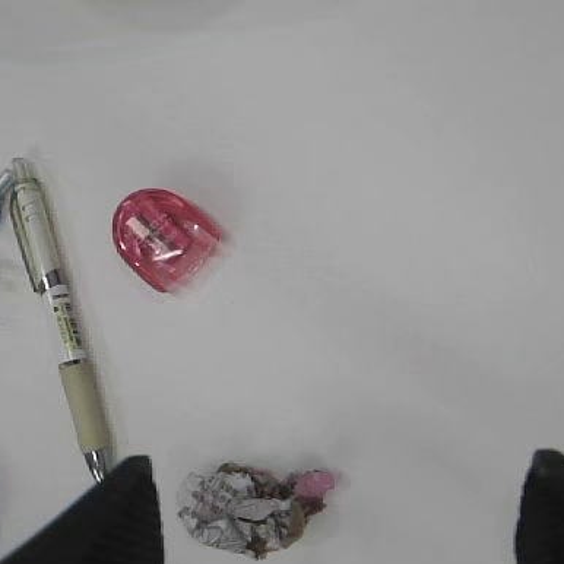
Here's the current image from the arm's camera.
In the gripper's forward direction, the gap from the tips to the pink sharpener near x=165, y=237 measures 19.4 centimeters.
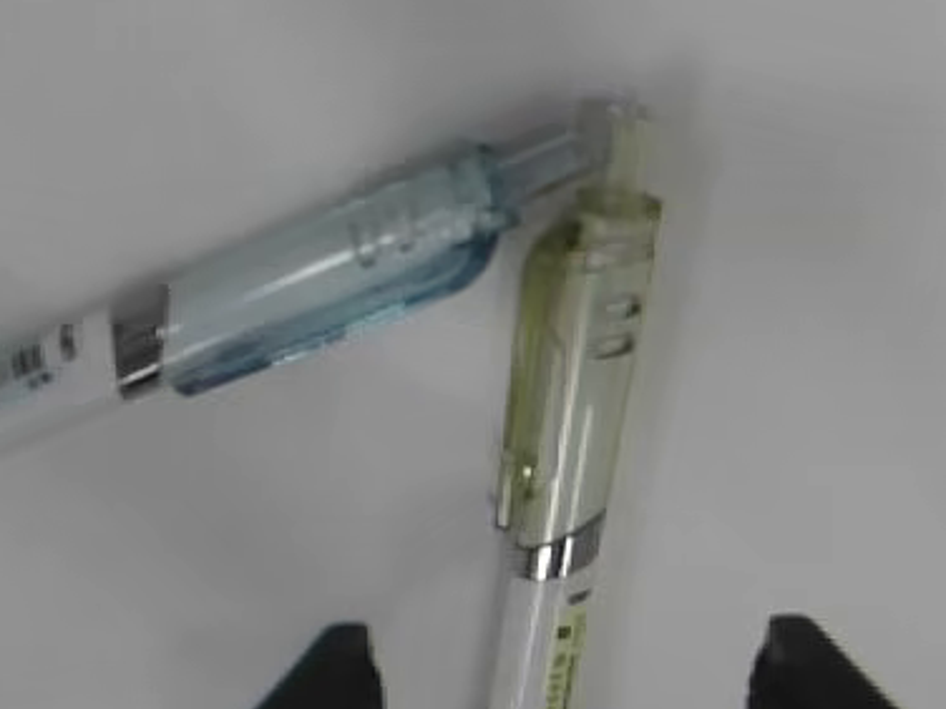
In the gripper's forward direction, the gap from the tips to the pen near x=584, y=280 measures 4.7 centimeters.
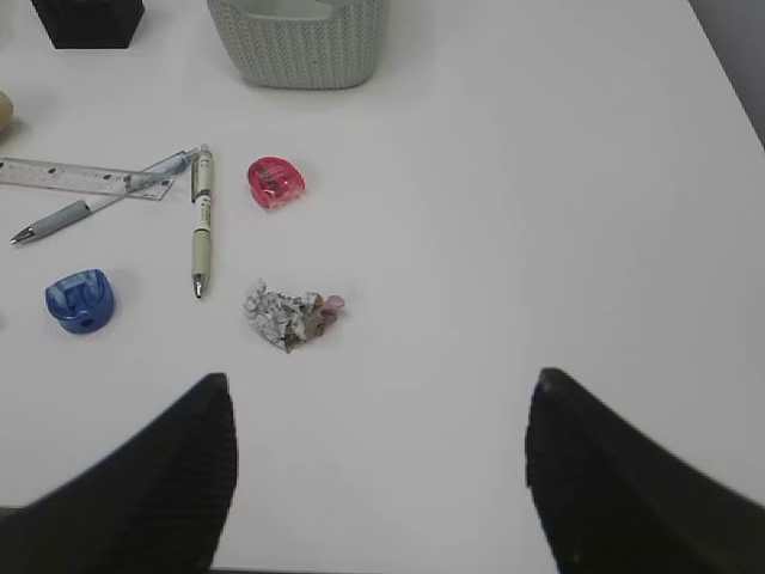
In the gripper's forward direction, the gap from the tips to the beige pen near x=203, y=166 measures 35.6 centimeters.
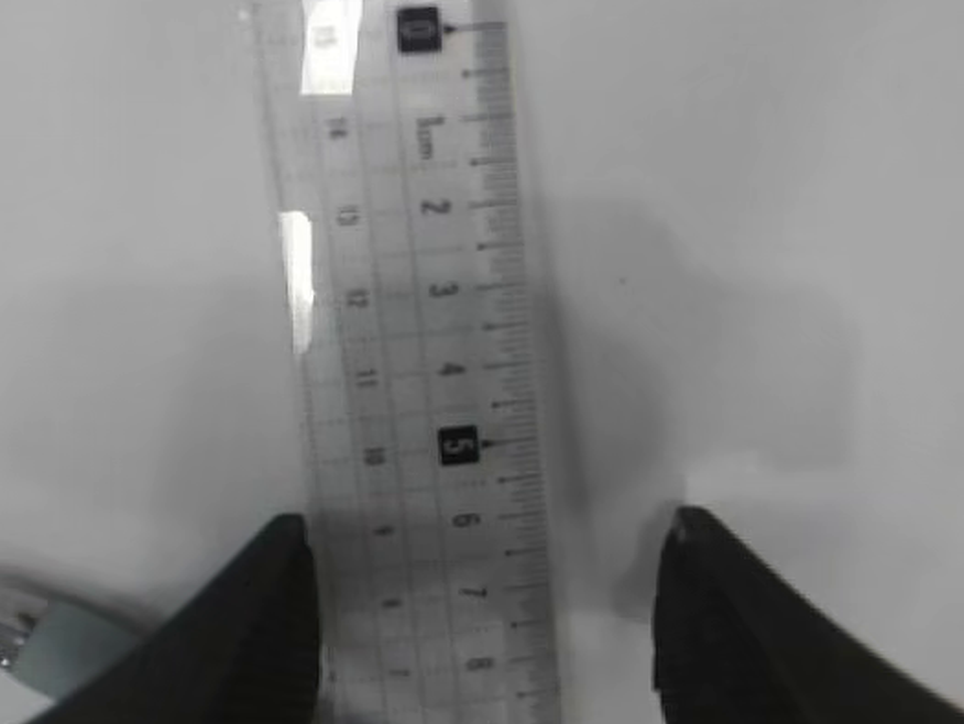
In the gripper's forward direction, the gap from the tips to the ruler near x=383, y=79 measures 1.3 centimeters.
